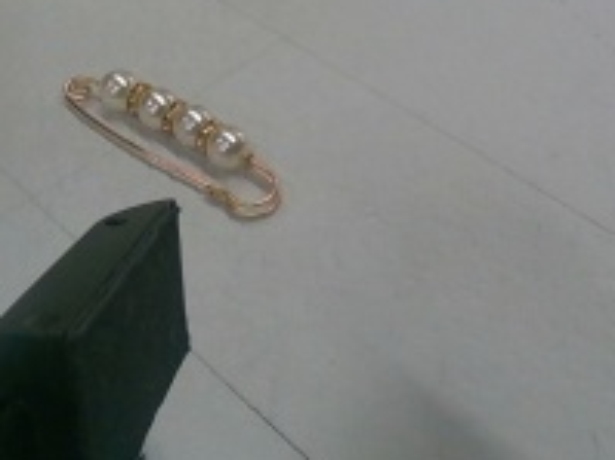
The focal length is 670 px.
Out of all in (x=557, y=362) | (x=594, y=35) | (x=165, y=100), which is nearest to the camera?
(x=557, y=362)

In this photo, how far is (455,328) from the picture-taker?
0.504 ft

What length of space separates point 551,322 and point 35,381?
120 millimetres

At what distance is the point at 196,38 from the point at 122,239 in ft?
0.48

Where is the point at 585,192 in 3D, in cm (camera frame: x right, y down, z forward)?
(7.6, -1.0, 17.8)

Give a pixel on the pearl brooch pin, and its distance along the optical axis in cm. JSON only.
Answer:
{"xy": [174, 140], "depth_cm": 18.9}

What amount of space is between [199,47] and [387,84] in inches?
2.43

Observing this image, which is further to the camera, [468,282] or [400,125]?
[400,125]

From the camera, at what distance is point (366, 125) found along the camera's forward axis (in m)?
0.19

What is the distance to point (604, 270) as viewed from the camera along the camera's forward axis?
163 mm

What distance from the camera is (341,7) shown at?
0.751 feet

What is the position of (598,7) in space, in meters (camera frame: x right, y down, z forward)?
(0.103, -0.079, 0.229)

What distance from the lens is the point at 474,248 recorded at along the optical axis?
0.548ft

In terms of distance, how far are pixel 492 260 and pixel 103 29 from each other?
146 millimetres

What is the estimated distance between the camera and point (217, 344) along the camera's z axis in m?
0.15

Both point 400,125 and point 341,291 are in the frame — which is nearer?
point 341,291

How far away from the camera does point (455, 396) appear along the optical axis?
144 millimetres

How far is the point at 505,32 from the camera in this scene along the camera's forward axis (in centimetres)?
22.0
